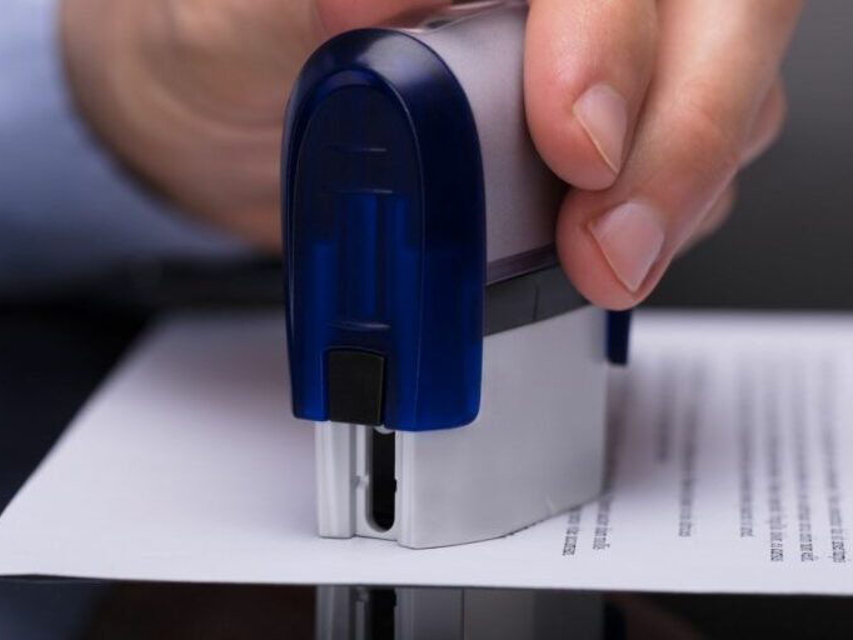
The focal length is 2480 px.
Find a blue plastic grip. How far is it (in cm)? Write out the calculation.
Location: (385, 229)
Edges: (367, 30), (400, 429)
Apparent size = sqrt((400 - 367)**2 + (429 - 30)**2) = 400 px
Actual size ~ 5.5 cm
Depth = focal length * actual size / apparent size = 2480 * 5.5 / 400 = 34.1 cm
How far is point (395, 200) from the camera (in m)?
0.34
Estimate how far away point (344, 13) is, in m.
0.37
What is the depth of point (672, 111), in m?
0.37
